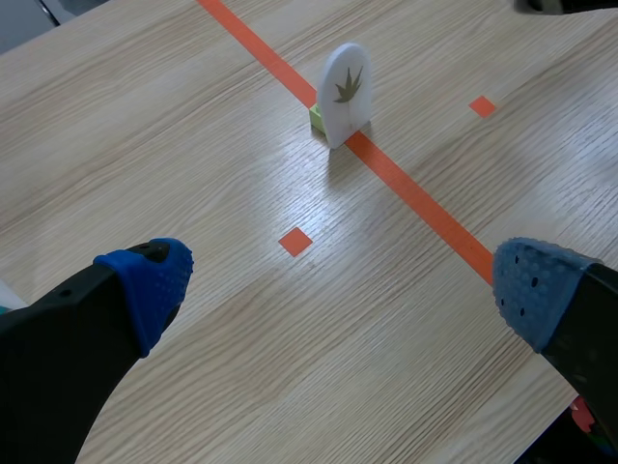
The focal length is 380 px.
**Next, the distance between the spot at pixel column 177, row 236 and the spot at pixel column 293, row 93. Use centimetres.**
18 cm

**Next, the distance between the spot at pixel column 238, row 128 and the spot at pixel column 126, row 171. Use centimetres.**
11 cm

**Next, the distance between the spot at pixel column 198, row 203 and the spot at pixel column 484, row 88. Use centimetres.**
29 cm

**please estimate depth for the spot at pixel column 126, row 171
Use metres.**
0.35 m

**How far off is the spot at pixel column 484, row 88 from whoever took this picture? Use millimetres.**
358 mm

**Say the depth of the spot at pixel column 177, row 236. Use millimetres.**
317 mm

